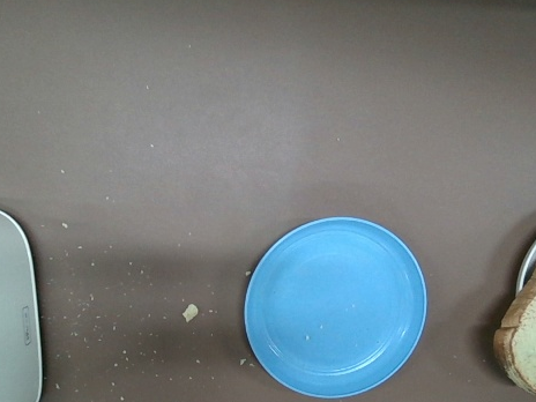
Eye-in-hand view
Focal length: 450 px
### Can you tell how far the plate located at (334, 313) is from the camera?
The depth is 49.3 centimeters.

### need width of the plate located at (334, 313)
I'd estimate 19.7 centimeters.

